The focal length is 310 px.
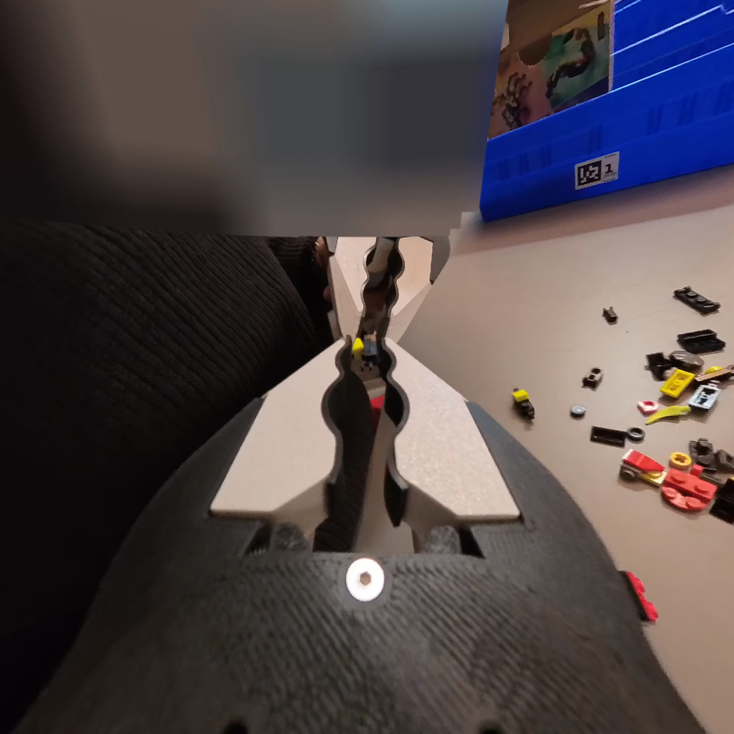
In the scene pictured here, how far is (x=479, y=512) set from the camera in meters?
0.064

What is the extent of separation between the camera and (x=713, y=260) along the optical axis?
238 mm

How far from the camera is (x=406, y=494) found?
0.232ft

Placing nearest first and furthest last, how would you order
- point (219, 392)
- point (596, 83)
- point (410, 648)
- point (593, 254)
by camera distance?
point (410, 648) < point (219, 392) < point (593, 254) < point (596, 83)

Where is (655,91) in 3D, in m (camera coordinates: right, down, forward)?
(0.272, -0.259, 0.290)

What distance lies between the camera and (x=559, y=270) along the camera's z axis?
0.308 metres

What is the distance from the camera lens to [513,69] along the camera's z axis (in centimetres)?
38.7

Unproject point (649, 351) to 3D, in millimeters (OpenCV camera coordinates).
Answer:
(191, -11, 209)

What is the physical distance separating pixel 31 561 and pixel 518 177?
1.708 ft

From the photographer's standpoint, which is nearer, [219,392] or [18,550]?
[18,550]

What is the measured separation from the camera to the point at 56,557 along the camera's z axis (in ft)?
0.377

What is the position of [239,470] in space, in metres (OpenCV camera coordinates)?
(-0.030, 0.024, 0.072)

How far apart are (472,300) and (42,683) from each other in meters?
0.372

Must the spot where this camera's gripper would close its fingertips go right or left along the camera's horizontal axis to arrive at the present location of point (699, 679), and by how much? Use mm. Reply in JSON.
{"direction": "right", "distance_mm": 120}

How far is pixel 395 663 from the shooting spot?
1.63 inches

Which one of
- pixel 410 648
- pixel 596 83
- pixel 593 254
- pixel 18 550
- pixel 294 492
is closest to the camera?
pixel 410 648

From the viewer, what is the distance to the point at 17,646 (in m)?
0.107

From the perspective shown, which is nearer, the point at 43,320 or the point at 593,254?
the point at 43,320

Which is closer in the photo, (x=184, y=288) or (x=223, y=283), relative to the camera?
(x=184, y=288)

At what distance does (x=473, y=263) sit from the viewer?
1.282ft

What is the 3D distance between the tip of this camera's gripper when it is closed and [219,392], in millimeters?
88

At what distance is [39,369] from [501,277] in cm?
36.8

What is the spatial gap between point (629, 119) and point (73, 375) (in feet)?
1.629

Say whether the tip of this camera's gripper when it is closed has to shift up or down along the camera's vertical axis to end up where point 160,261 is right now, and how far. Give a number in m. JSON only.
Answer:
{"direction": "up", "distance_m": 0.041}

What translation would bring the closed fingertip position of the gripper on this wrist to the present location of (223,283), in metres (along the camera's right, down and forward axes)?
(-0.088, -0.037, 0.037)

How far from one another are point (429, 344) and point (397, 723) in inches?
11.43

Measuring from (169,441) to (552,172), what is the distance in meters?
0.475
